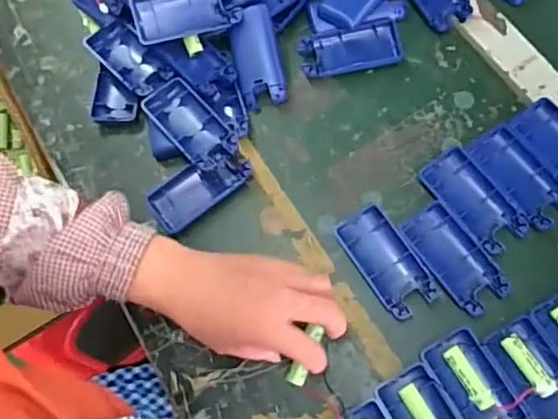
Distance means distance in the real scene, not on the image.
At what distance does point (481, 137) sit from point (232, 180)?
22.4 cm

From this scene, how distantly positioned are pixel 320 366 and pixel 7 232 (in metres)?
0.24

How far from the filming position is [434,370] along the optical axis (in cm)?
42.4

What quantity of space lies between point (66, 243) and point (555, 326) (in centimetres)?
36.3

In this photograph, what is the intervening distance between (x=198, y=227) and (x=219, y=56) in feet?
0.54

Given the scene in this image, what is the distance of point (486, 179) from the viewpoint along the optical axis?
0.47 metres

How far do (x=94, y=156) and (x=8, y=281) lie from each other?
0.17m

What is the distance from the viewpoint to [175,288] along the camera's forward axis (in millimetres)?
393

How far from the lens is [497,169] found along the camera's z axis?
0.48 metres

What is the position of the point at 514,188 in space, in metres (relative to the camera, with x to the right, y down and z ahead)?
(0.202, -0.018, 0.474)

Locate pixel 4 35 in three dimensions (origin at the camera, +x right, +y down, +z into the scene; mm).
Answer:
(-284, -180, 593)

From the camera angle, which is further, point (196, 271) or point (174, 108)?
point (174, 108)

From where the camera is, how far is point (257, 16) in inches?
20.62

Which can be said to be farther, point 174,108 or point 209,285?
point 174,108

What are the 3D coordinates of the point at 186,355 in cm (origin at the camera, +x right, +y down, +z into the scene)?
(-7.6, 12.0, 46.4)

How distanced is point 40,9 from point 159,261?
36.8cm

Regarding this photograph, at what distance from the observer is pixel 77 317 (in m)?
0.84

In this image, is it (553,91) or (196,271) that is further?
(553,91)

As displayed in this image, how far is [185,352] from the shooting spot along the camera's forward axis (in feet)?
1.53

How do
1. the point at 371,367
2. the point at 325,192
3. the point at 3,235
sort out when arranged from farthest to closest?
the point at 325,192, the point at 371,367, the point at 3,235

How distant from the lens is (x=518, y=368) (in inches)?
16.34

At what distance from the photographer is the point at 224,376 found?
45.3cm

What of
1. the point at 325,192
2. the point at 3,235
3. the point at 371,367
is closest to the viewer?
the point at 3,235
